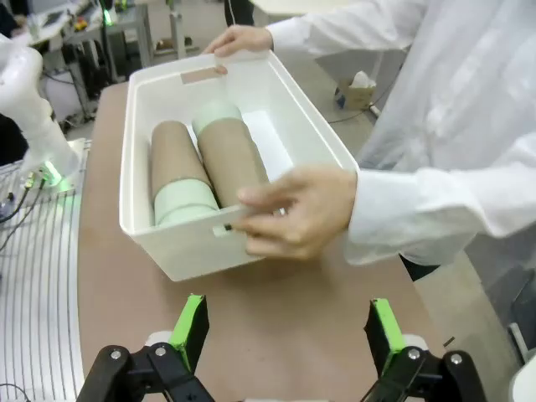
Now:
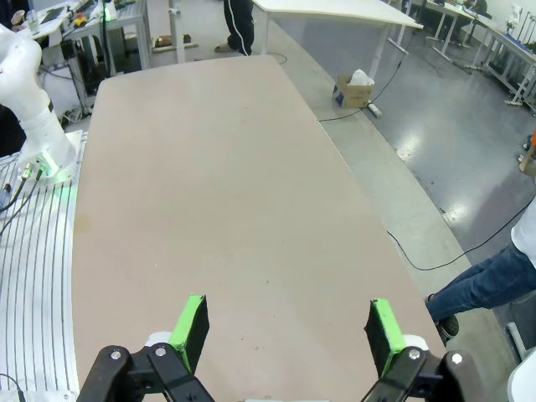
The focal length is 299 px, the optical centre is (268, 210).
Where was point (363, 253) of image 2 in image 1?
[366, 263]
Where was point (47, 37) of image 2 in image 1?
[48, 42]
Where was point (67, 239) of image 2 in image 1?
[72, 249]
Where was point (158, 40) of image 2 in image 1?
[159, 43]
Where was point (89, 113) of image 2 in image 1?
[91, 117]
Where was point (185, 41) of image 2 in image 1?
[186, 44]
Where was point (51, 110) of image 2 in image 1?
[53, 120]
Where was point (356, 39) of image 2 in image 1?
hidden
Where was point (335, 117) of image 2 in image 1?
[337, 120]
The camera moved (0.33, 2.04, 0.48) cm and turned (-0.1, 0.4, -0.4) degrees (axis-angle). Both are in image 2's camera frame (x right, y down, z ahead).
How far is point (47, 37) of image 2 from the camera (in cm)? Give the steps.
Match in image 1: (48, 42)
Lens distortion: too large to triangulate
Estimated depth ≈ 177.7 cm
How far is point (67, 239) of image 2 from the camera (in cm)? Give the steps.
Match in image 1: (72, 249)
Lens distortion: too large to triangulate
Estimated depth ≈ 65.1 cm
